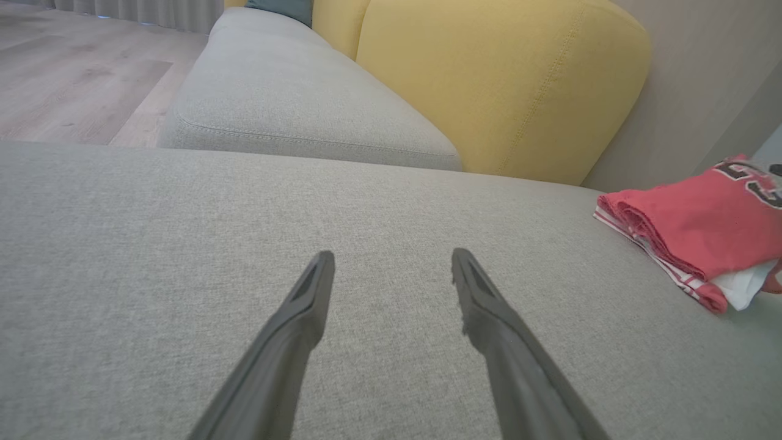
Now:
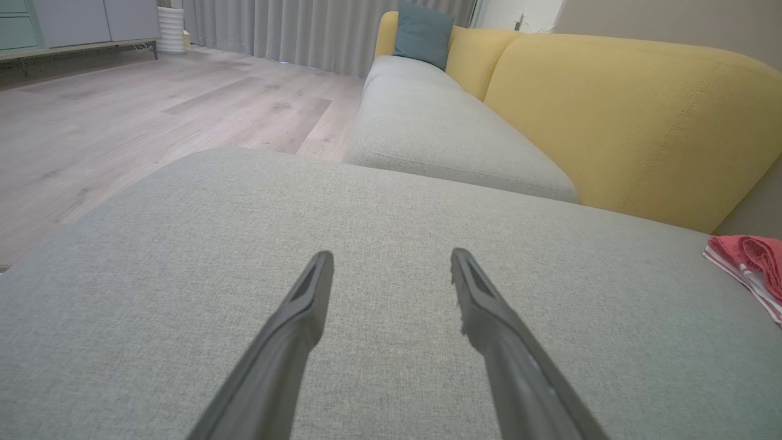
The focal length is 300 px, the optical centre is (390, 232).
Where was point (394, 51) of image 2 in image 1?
[248, 3]
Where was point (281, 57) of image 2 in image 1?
[97, 11]
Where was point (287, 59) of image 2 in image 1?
[107, 13]
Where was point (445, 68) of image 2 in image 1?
[310, 24]
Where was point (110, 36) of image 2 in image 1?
out of view
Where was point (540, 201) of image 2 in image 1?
[424, 175]
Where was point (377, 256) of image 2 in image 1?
[108, 355]
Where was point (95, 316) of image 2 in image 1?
out of view
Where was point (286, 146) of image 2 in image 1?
[101, 127]
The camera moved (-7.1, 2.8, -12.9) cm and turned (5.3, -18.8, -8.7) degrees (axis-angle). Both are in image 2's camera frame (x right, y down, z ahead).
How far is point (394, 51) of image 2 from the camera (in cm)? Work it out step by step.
Same point in image 1: (248, 3)
Lens distortion: too large to triangulate
Depth ≈ 249.3 cm
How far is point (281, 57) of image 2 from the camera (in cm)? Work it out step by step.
Same point in image 1: (97, 11)
Lens distortion: too large to triangulate
Depth ≈ 328.5 cm
